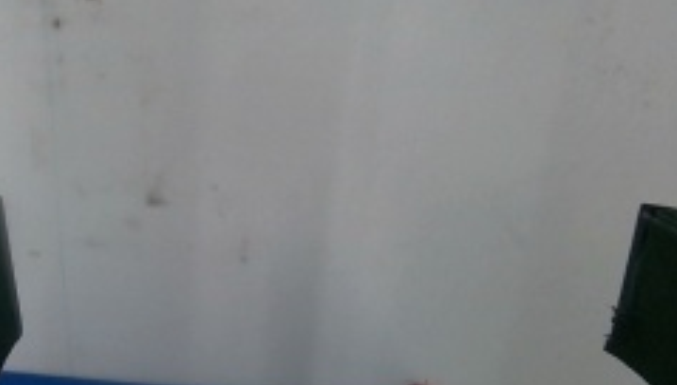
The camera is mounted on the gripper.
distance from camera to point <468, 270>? 9.9 in
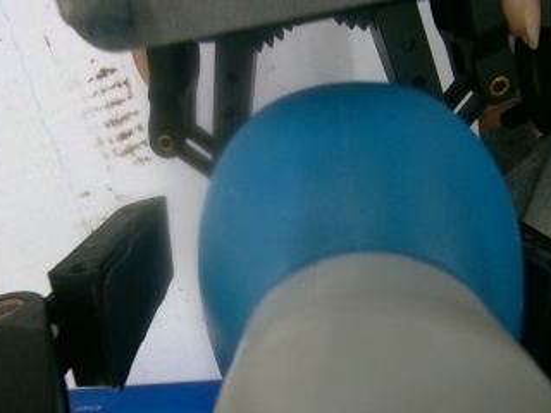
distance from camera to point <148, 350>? 12.9 in
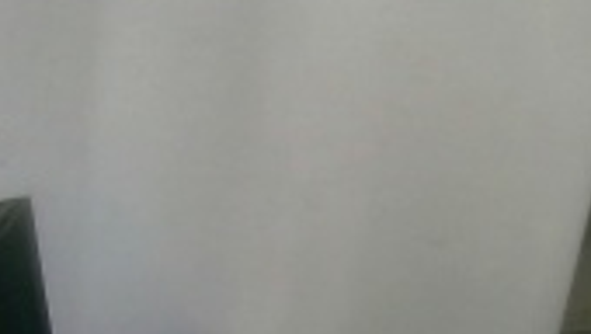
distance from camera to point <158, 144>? 11.3 in
